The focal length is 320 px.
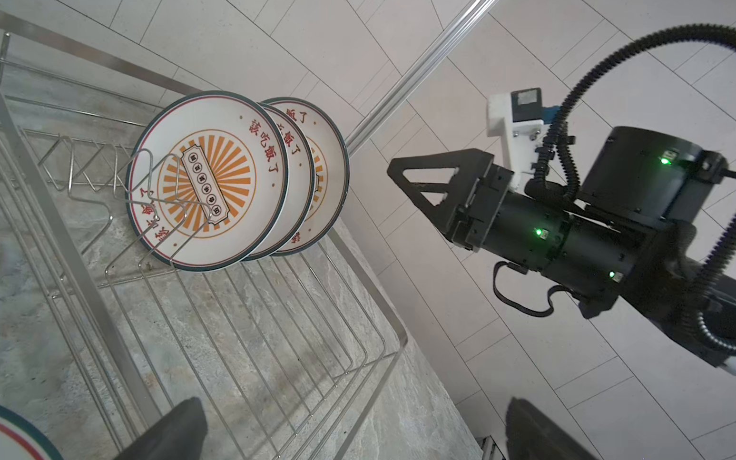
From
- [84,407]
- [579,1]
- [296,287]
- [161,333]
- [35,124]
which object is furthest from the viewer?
[579,1]

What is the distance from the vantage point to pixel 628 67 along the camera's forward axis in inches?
25.69

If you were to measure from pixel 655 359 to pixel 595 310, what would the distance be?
1.609 ft

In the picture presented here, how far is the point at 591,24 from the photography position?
0.684 m

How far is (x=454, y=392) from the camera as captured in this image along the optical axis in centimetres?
74.3

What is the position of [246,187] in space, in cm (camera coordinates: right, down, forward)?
(-13.0, -4.2, 33.2)

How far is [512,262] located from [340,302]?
338 millimetres

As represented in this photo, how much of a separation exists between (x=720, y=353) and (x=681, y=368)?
48.1cm

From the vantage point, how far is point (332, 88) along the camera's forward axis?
724 millimetres

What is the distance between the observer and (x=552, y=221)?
0.893 ft

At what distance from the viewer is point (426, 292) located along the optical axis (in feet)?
2.590

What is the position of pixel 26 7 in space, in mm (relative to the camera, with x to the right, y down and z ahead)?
(-399, -243, 355)

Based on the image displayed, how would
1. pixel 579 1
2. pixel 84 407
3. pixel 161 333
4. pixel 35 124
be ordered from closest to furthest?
pixel 84 407 < pixel 161 333 < pixel 35 124 < pixel 579 1

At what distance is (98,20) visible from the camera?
0.402 m

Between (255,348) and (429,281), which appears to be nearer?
(255,348)

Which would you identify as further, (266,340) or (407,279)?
(407,279)

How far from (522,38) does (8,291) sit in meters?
0.916

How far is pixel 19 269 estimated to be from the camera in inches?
9.36

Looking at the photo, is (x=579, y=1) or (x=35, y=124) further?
(x=579, y=1)

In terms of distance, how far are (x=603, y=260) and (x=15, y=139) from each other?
414 mm

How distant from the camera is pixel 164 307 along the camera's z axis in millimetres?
310

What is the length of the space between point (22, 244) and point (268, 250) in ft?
0.658

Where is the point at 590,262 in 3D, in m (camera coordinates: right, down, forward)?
(0.176, 0.025, 0.262)
